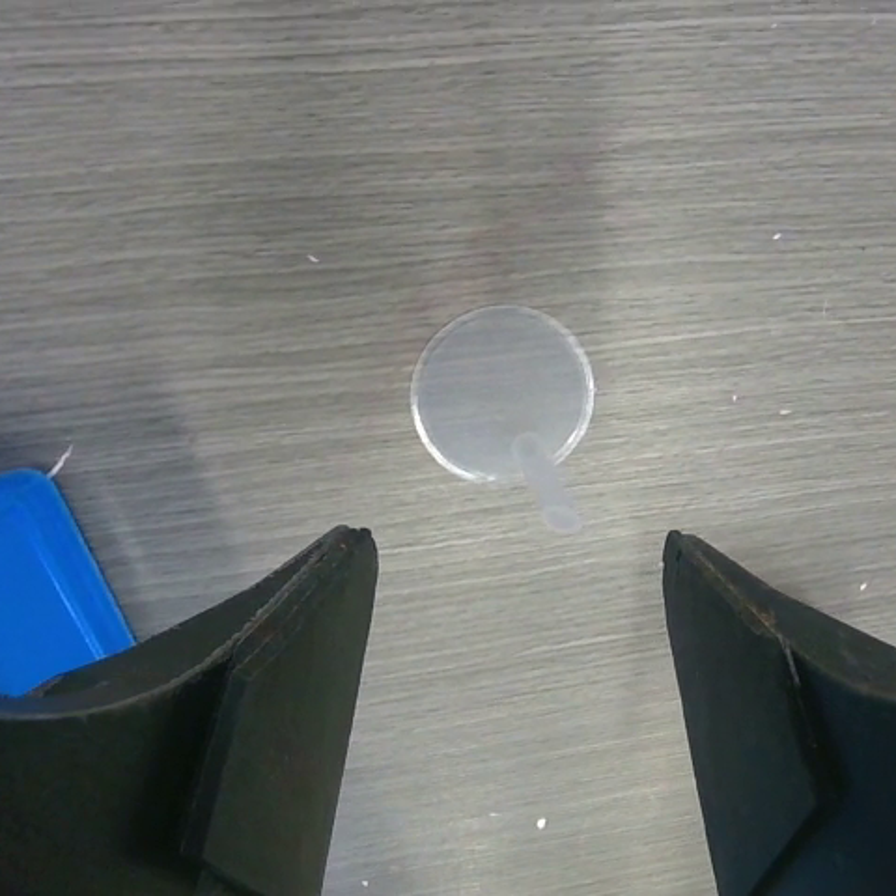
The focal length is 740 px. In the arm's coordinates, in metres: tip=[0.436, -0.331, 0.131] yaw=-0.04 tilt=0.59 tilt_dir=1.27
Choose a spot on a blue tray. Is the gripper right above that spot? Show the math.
Blue tray: pixel (28, 615)
Going straight down, the gripper lands at: (464, 409)
Offset right in the image ≈ -0.130 m
Offset up in the image ≈ -0.045 m
Image right, in the arm's axes = (cos(yaw), sin(yaw)) = (cos(-0.04), sin(-0.04)) = (0.999, -0.040)
Image up, in the arm's axes = (-sin(yaw), cos(yaw)) = (0.040, 0.999)
Move = offset right × image right + offset up × image up = -0.130 × (0.999, -0.040) + (-0.045) × (0.040, 0.999) = (-0.132, -0.040) m
Target = tip + move = (0.436, -0.331) + (-0.132, -0.040) = (0.304, -0.371) m
Distance to move = √((-0.132)² + (-0.040)²) = 0.138 m
Lined up (within 0.02 m)? 0.138 ≥ 0.02, so no
